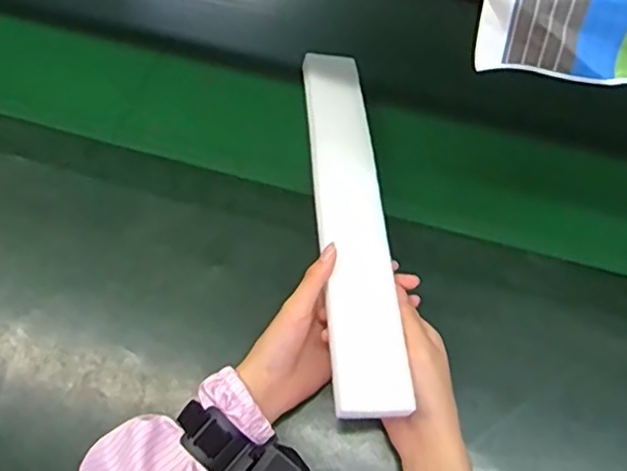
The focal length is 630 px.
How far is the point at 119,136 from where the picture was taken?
25.31 inches

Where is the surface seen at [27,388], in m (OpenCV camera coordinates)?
(-0.232, 0.124, 0.509)

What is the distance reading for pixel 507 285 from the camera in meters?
0.564

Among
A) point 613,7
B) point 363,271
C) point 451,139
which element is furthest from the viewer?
point 451,139

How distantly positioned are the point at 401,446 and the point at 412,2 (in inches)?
19.40

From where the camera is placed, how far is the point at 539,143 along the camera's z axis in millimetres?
644

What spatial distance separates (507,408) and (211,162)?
35.8cm

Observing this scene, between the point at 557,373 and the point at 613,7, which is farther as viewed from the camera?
the point at 557,373

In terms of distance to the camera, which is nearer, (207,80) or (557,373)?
(557,373)

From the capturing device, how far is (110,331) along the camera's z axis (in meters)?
0.540

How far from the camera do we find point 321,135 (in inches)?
23.05

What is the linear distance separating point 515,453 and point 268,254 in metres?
0.265

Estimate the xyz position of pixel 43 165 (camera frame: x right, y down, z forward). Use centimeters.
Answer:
(-26.2, -6.8, 61.1)

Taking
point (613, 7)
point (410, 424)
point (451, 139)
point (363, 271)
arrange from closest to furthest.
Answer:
point (613, 7)
point (410, 424)
point (363, 271)
point (451, 139)

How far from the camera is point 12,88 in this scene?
674 millimetres

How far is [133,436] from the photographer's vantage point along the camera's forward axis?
439 millimetres

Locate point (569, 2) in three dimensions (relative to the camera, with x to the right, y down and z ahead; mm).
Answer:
(123, -112, 303)

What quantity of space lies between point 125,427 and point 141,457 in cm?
3.3

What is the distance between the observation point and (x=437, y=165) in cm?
64.4

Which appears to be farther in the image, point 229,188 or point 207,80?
point 207,80

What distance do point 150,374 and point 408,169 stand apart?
1.048ft

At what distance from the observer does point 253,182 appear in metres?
0.611

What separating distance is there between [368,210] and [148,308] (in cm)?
21.0
